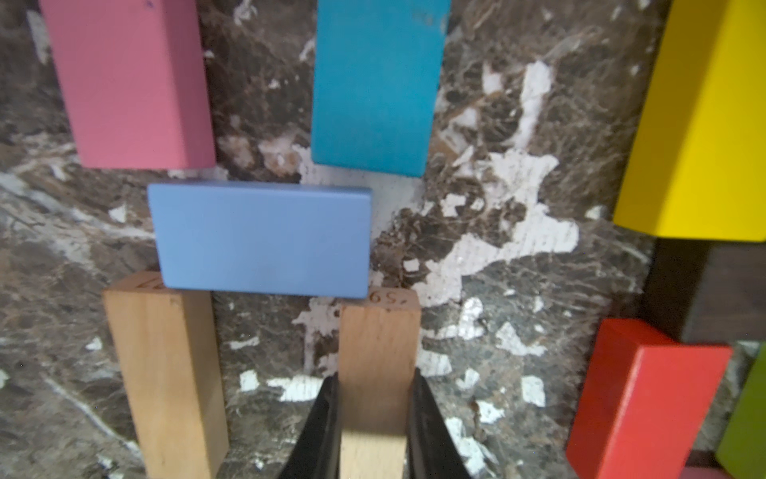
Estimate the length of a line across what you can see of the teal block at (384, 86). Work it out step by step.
True span ~ 3.0 cm
Opposite edges: (313, 82), (438, 89)
Span in pixels = sqrt((438 - 313)**2 + (89 - 82)**2) = 125 px
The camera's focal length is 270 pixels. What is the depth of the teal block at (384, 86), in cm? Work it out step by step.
Distance = focal length * true span / span in pixels = 270 * 3.0 / 125 = 6.5 cm
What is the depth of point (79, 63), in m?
0.064
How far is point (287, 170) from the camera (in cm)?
8.4
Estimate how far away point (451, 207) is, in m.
0.086
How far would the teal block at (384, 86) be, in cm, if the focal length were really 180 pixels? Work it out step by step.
Distance = focal length * true span / span in pixels = 180 * 3.0 / 125 = 4.3 cm
